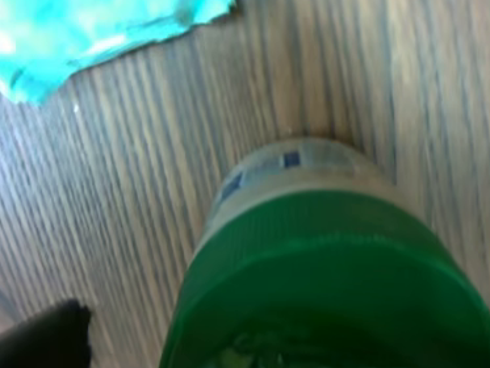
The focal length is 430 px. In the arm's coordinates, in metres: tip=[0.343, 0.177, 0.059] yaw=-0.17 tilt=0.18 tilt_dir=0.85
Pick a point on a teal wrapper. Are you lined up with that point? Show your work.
Teal wrapper: at (37, 30)
Where the gripper would land: (305, 324)
Offset right in the picture ≈ -0.069 m
Offset up in the picture ≈ 0.063 m
Picture right, in the arm's axes = (cos(yaw), sin(yaw)) = (cos(-0.17), sin(-0.17)) = (0.986, -0.169)
Picture up, in the arm's axes = (-sin(yaw), cos(yaw)) = (0.169, 0.986)
Move = offset right · picture right + offset up · picture up = -0.069 · (0.986, -0.169) + 0.063 · (0.169, 0.986) = (-0.057, 0.074) m
New position = tip + move = (0.343, 0.177) + (-0.057, 0.074) = (0.286, 0.251) m
Distance to move = √((-0.057)² + 0.074²) = 0.093 m
Lined up (within 0.02 m)? 0.093 ≥ 0.02, so no
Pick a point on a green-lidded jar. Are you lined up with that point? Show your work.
Green-lidded jar: at (331, 316)
Where the gripper would land: (305, 324)
Offset right in the picture ≈ 0.003 m
Offset up in the picture ≈ 0.014 m
Picture right, in the arm's axes = (cos(yaw), sin(yaw)) = (cos(-0.17), sin(-0.17)) = (0.986, -0.169)
Picture up, in the arm's axes = (-sin(yaw), cos(yaw)) = (0.169, 0.986)
Move = offset right · picture right + offset up · picture up = 0.003 · (0.986, -0.169) + 0.014 · (0.169, 0.986) = (0.005, 0.013) m
New position = tip + move = (0.343, 0.177) + (0.005, 0.013) = (0.348, 0.190) m
Distance to move = √(0.005² + 0.013²) = 0.014 m
Lined up (within 0.02 m)? 0.014 < 0.02, so yes
